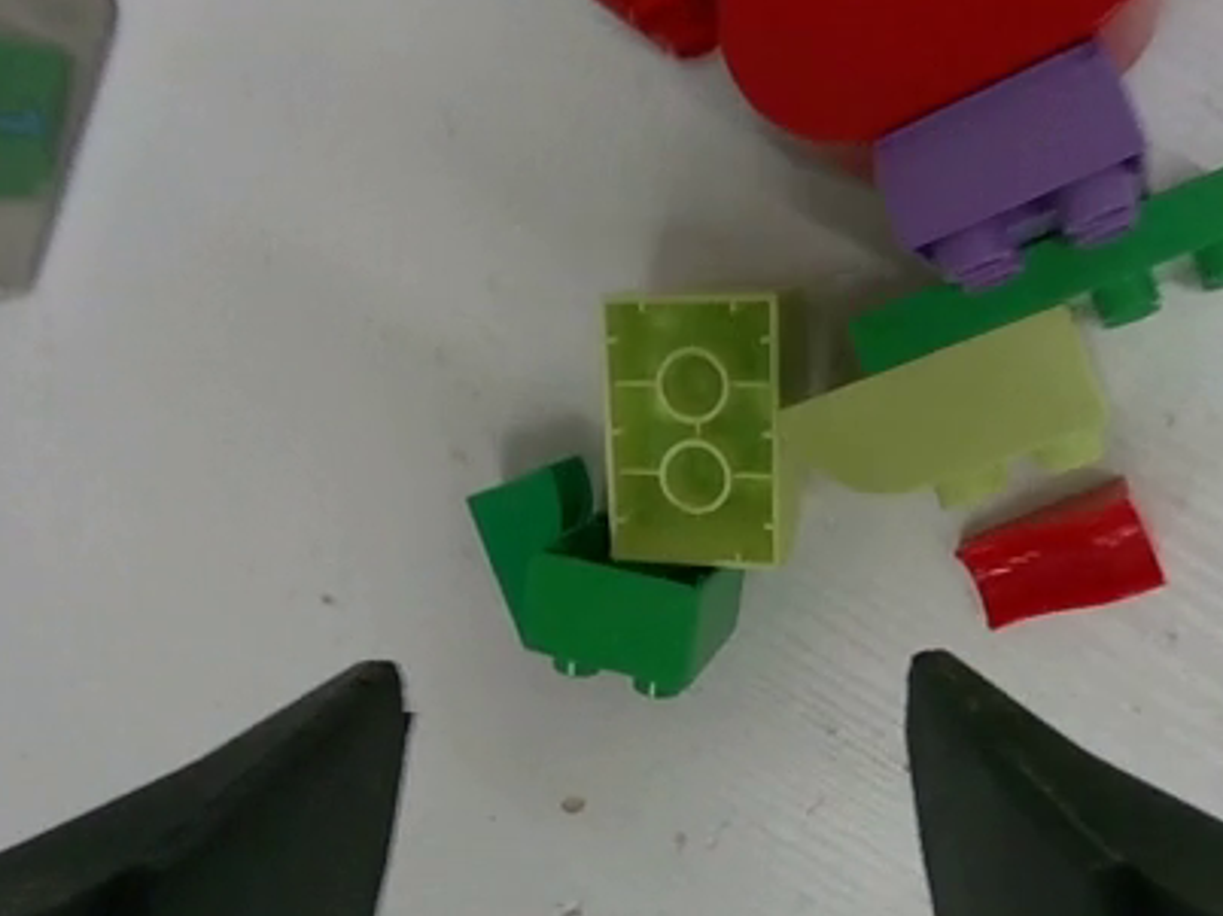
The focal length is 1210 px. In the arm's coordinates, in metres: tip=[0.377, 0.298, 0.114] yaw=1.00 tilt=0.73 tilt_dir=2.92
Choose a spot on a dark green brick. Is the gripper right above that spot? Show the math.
Dark green brick: at (603, 585)
Going straight down, the gripper lands at: (773, 568)
Gap right in the image ~ -0.029 m
Gap up in the image ~ -0.003 m
Image right, in the arm's axes = (cos(yaw), sin(yaw)) = (cos(1.00), sin(1.00)) = (0.540, 0.841)
Image up, in the arm's axes = (-sin(yaw), cos(yaw)) = (-0.841, 0.540)
Move = gap right * image right + gap up * image up = -0.029 * (0.540, 0.841) + (-0.003) * (-0.841, 0.540) = (-0.013, -0.026) m
New position = tip + move = (0.377, 0.298) + (-0.013, -0.026) = (0.364, 0.272) m
Distance to move = sqrt((-0.013)**2 + (-0.026)**2) = 0.029 m
Lined up (within 0.02 m)? 0.029 >= 0.02, so no
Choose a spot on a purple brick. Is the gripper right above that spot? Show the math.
Purple brick: at (1011, 181)
Going straight down, the gripper lands at: (773, 568)
Gap right in the image ~ 0.040 m
Gap up in the image ~ 0.060 m
Image right, in the arm's axes = (cos(yaw), sin(yaw)) = (cos(1.00), sin(1.00)) = (0.540, 0.841)
Image up, in the arm's axes = (-sin(yaw), cos(yaw)) = (-0.841, 0.540)
Move = gap right * image right + gap up * image up = 0.040 * (0.540, 0.841) + 0.060 * (-0.841, 0.540) = (-0.029, 0.066) m
New position = tip + move = (0.377, 0.298) + (-0.029, 0.066) = (0.348, 0.364) m
Distance to move = sqrt((-0.029)**2 + 0.066**2) = 0.072 m
Lined up (within 0.02 m)? 0.072 >= 0.02, so no
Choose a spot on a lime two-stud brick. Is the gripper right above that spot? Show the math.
Lime two-stud brick: at (692, 427)
Going straight down, the gripper lands at: (773, 568)
Gap right in the image ~ -0.015 m
Gap up in the image ~ 0.024 m
Image right, in the arm's axes = (cos(yaw), sin(yaw)) = (cos(1.00), sin(1.00)) = (0.540, 0.841)
Image up, in the arm's axes = (-sin(yaw), cos(yaw)) = (-0.841, 0.540)
Move = gap right * image right + gap up * image up = -0.015 * (0.540, 0.841) + 0.024 * (-0.841, 0.540) = (-0.028, 0.000) m
New position = tip + move = (0.377, 0.298) + (-0.028, 0.000) = (0.349, 0.298) m
Distance to move = sqrt((-0.028)**2 + 0.000**2) = 0.028 m
Lined up (within 0.02 m)? 0.028 >= 0.02, so no
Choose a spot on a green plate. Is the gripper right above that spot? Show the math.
Green plate: at (1072, 278)
Going straight down, the gripper lands at: (773, 568)
Gap right in the image ~ 0.047 m
Gap up in the image ~ 0.048 m
Image right, in the arm's axes = (cos(yaw), sin(yaw)) = (cos(1.00), sin(1.00)) = (0.540, 0.841)
Image up, in the arm's axes = (-sin(yaw), cos(yaw)) = (-0.841, 0.540)
Move = gap right * image right + gap up * image up = 0.047 * (0.540, 0.841) + 0.048 * (-0.841, 0.540) = (-0.015, 0.065) m
New position = tip + move = (0.377, 0.298) + (-0.015, 0.065) = (0.362, 0.363) m
Distance to move = sqrt((-0.015)**2 + 0.065**2) = 0.067 m
Lined up (within 0.02 m)? 0.067 >= 0.02, so no
